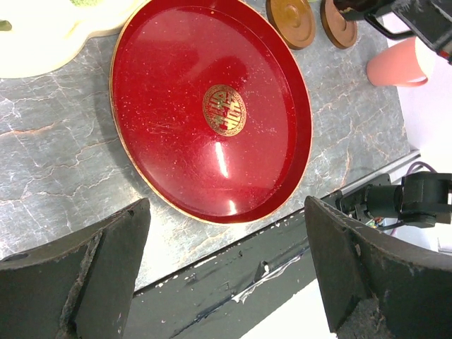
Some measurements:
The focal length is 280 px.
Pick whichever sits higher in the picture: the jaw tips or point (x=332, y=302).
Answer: The jaw tips
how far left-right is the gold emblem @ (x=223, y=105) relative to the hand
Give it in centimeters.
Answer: Left: 0.6 cm
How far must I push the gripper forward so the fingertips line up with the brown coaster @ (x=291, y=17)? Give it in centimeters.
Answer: 41.5 cm
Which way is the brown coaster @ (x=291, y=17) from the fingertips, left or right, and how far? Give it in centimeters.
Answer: Right: 10.7 cm
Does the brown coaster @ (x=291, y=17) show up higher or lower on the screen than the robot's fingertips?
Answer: Higher
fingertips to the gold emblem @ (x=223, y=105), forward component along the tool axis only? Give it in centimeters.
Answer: 22.4 cm
